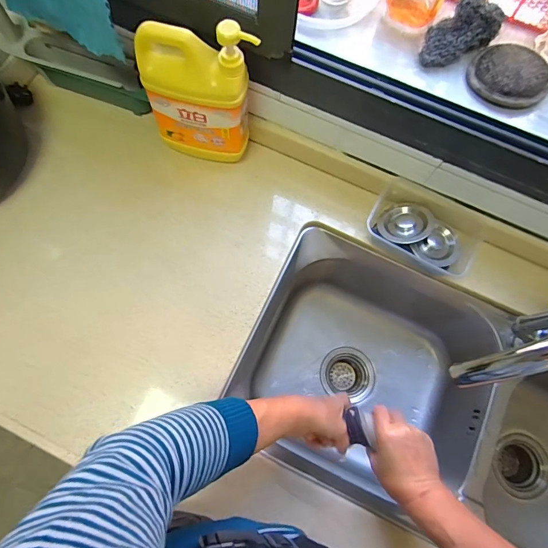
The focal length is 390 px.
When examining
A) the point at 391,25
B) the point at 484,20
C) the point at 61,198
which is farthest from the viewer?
the point at 61,198

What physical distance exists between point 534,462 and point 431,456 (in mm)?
428

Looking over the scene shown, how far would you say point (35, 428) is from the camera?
0.544 m

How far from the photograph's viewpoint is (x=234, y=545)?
0.343 meters

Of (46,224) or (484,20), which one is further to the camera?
(46,224)

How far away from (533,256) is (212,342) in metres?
0.552

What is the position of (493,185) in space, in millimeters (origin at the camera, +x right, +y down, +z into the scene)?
(318, -129, 581)

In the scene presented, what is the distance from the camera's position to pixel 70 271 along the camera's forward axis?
64.2cm

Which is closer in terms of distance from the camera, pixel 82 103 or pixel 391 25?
pixel 391 25

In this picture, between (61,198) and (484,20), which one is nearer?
(484,20)

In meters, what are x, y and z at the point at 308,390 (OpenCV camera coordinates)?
(0.068, 0.235, 0.788)

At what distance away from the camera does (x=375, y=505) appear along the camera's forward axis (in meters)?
0.570

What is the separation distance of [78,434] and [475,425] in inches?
24.24

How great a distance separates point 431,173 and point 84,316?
593mm

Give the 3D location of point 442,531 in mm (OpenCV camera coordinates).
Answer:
(183, 280, 430)

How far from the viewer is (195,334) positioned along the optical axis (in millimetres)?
602

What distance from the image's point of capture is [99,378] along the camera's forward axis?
579 mm

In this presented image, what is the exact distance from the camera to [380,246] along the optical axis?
0.657m

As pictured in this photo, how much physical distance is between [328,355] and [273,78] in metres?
0.533

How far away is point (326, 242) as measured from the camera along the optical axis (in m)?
0.683

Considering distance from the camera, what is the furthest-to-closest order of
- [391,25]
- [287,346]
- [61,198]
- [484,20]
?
[287,346] → [61,198] → [391,25] → [484,20]

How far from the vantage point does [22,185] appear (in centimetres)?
69.2

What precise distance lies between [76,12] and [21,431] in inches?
23.35
